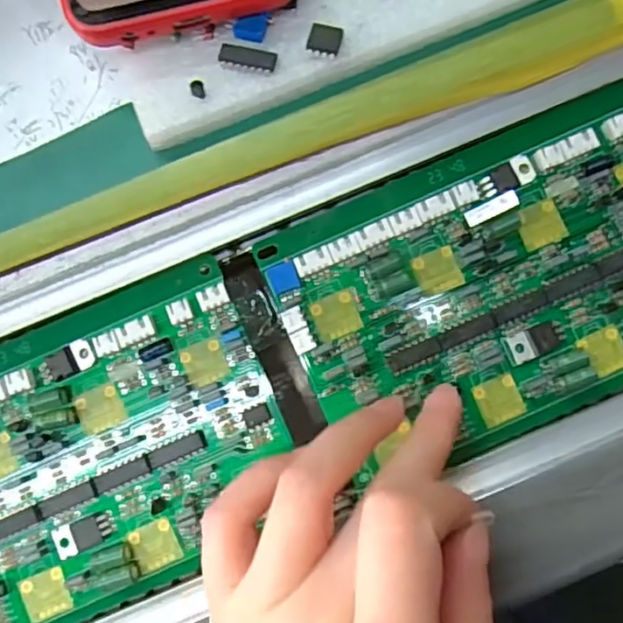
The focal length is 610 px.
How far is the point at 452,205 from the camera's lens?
0.696 feet

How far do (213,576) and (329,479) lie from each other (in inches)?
1.66

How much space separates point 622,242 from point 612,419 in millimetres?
62

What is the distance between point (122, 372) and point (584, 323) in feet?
0.534

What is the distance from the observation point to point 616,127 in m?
0.214

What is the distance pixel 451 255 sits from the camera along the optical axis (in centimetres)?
21.6

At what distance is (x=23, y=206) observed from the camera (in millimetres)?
212

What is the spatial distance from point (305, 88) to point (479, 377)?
0.379 ft

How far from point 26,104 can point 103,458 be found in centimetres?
12.9

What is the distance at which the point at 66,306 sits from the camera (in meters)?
0.213

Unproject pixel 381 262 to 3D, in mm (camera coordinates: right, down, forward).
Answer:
(24, -17, 210)

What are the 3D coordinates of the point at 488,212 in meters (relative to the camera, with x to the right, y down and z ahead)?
(0.061, -0.034, 0.210)

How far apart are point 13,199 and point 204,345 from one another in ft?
0.276

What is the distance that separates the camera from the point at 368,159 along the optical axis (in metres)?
0.212

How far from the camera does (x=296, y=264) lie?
0.691ft

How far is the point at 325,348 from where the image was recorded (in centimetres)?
20.9

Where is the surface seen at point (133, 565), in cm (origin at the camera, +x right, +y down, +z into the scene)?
(-6.0, 8.6, 20.6)

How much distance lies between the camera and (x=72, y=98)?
0.215m
